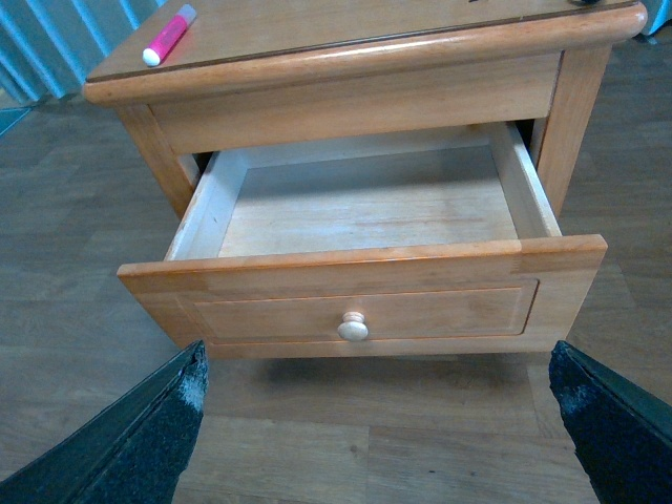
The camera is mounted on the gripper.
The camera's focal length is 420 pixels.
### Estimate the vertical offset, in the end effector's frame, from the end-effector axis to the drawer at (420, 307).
down 5.3 in

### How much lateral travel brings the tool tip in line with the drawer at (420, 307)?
right 2.3 in

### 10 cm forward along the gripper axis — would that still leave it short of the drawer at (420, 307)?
yes

